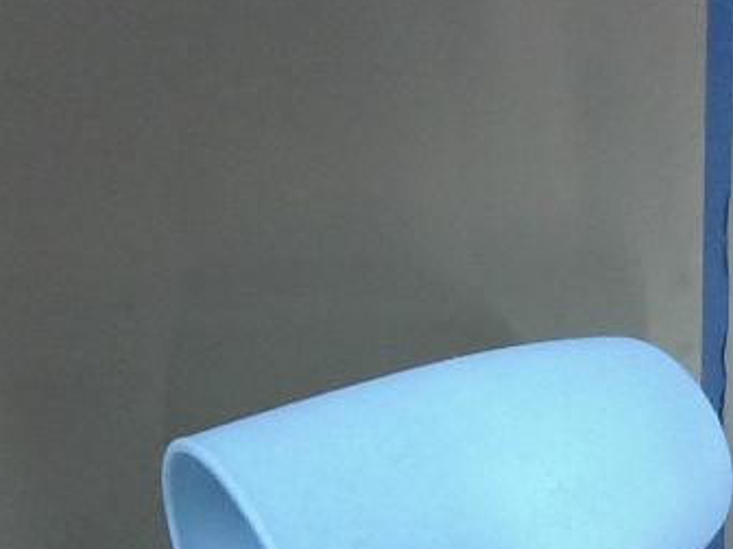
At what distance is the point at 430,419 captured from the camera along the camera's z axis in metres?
0.187

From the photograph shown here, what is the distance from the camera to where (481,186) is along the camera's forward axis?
0.797 feet

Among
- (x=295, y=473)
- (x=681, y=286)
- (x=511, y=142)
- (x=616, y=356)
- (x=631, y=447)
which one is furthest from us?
(x=681, y=286)

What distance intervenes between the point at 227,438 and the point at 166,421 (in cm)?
4.7

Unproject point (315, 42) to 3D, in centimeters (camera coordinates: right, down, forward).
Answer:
(-1.0, -4.9, 22.3)

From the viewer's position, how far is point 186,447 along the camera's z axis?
0.181 metres

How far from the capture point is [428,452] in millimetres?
179

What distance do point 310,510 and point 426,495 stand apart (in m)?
0.022

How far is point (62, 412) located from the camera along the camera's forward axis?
8.33 inches

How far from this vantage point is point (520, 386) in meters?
0.203

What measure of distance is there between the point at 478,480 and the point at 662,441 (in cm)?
4.9

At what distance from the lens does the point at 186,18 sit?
212mm

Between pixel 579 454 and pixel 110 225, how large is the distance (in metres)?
0.103

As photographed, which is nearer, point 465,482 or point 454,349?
point 465,482

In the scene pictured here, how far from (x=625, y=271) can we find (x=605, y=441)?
0.250 feet

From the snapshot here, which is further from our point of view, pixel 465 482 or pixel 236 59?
pixel 236 59

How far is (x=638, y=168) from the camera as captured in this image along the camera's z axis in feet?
0.854

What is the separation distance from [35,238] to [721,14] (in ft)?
0.580

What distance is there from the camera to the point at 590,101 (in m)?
0.252

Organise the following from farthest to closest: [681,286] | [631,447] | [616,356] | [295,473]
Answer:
[681,286], [616,356], [631,447], [295,473]

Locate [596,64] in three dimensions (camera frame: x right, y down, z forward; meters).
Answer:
(0.056, -0.051, 0.251)

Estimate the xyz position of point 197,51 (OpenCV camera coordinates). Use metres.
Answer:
(-0.033, -0.044, 0.214)

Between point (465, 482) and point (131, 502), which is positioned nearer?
point (465, 482)
